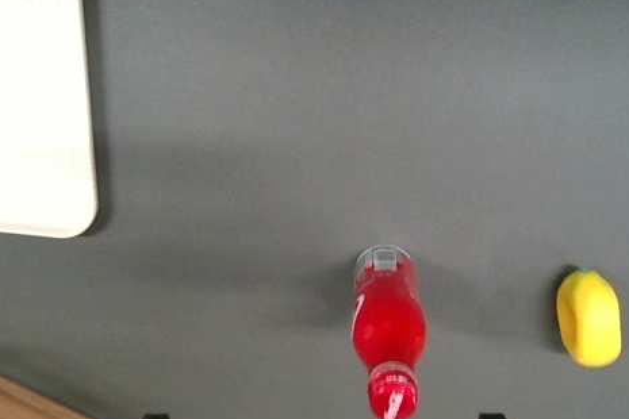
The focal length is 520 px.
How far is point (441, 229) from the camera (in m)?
0.445
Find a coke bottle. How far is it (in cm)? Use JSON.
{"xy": [388, 325], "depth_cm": 33.6}
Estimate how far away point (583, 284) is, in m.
0.429
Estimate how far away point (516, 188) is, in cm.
43.2
